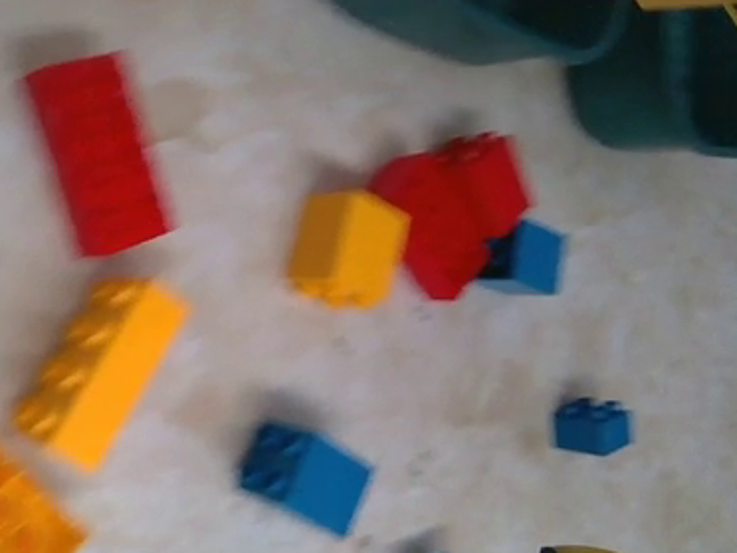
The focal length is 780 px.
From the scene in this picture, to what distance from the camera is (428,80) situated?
1.282ft

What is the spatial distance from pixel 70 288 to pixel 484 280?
21.4 cm

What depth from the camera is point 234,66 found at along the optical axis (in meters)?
0.309

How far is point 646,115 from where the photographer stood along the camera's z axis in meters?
0.440

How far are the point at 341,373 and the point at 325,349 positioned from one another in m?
0.015

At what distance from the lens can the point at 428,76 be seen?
391mm

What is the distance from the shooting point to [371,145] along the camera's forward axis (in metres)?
0.364

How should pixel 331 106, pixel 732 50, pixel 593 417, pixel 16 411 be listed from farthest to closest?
pixel 732 50
pixel 593 417
pixel 331 106
pixel 16 411

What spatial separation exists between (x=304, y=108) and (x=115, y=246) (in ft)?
0.386

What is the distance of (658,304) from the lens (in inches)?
21.81

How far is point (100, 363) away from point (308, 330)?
0.116 m

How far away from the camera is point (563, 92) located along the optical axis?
47.3cm

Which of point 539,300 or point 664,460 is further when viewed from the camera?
point 664,460

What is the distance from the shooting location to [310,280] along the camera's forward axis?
315 millimetres

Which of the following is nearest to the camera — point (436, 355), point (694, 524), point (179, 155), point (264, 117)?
point (179, 155)

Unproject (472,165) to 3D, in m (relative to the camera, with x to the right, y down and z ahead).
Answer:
(0.046, -0.050, 0.368)

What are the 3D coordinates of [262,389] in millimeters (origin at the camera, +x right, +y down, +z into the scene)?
(-44, 47, 319)

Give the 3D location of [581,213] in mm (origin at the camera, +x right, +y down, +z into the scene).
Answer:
(124, -37, 486)

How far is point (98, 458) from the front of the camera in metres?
0.234

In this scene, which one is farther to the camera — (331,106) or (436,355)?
(436,355)

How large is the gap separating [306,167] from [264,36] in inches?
2.23

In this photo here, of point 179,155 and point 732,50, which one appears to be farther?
point 732,50

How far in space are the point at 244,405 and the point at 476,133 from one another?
194 mm
